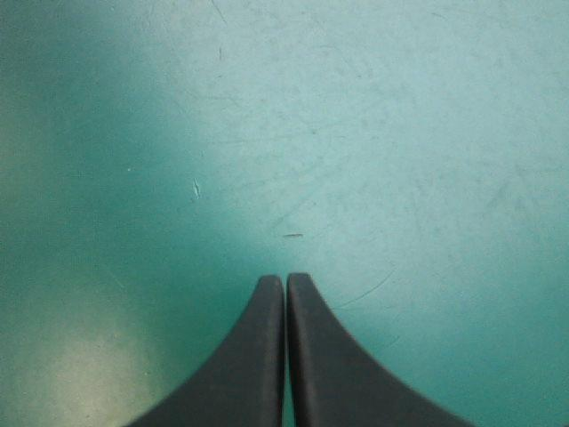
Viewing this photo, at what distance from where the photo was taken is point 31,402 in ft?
0.62

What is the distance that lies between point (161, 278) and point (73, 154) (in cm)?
7.2

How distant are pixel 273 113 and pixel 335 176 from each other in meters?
0.04

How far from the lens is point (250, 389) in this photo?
0.07 m

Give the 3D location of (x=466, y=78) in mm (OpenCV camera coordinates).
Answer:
(93, -57, 223)

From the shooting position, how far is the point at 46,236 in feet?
0.66

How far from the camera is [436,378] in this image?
0.20m

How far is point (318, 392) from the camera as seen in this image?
0.07m

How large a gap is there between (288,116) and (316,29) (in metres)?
0.05

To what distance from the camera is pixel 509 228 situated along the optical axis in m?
0.21

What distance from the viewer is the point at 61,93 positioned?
21.4 centimetres

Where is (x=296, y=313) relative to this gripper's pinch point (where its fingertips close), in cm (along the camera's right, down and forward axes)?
(0.2, -0.6, -2.6)

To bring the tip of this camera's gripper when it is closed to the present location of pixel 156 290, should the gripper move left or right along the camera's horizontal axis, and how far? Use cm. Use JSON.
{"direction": "left", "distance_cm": 5.7}

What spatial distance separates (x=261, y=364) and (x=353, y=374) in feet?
0.05

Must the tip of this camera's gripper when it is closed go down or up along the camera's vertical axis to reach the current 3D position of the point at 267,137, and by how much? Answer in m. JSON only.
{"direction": "up", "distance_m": 0.058}

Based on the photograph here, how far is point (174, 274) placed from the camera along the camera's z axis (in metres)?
0.20

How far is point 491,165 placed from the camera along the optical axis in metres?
0.21

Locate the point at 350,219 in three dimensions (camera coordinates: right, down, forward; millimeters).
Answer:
(33, 13, 208)

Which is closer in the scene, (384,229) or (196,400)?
(196,400)

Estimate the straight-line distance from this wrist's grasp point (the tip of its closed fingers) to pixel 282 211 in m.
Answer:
0.09

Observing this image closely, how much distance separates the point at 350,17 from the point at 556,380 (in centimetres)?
19.6

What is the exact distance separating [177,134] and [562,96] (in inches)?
7.58

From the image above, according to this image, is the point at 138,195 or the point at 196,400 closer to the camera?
the point at 196,400

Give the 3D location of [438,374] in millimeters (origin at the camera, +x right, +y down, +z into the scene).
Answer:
(70, 81, 196)
